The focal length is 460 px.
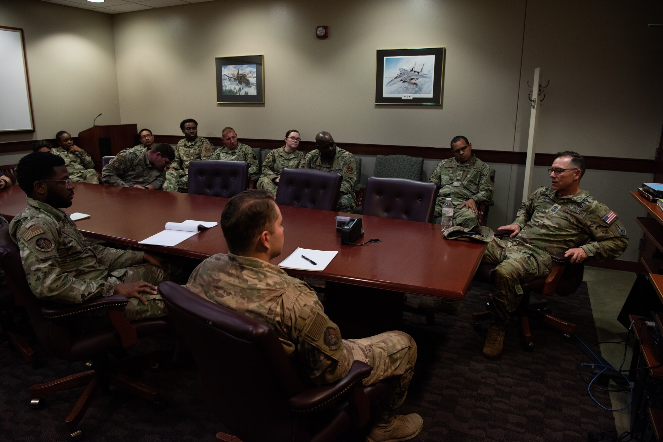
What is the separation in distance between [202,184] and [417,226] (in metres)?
2.02

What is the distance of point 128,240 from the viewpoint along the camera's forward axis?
250 centimetres

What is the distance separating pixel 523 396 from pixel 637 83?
3.33 m

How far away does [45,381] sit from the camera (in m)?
2.46

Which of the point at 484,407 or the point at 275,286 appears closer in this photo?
the point at 275,286

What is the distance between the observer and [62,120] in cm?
623

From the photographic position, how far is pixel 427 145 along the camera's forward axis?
5102 mm

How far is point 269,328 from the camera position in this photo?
118cm

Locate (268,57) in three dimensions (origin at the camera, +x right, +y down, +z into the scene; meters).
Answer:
(-0.78, -2.03, 5.74)

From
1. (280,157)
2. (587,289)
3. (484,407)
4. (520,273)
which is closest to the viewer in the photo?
(484,407)

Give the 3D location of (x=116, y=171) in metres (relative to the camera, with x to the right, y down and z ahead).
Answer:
(-2.06, -0.48, 4.44)

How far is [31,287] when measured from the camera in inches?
73.1

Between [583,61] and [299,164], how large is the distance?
9.66 ft

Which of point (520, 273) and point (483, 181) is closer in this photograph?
point (520, 273)

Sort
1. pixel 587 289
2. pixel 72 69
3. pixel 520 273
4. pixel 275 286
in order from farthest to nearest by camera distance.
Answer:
pixel 72 69 > pixel 587 289 > pixel 520 273 > pixel 275 286

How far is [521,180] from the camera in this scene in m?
4.77

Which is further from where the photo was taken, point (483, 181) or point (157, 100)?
point (157, 100)

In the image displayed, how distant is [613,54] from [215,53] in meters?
4.54

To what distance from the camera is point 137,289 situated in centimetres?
215

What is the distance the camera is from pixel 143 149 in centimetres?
471

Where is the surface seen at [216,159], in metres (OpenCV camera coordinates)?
(-1.40, -0.76, 5.65)

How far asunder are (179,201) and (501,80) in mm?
3337

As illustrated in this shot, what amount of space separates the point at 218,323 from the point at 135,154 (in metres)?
3.83
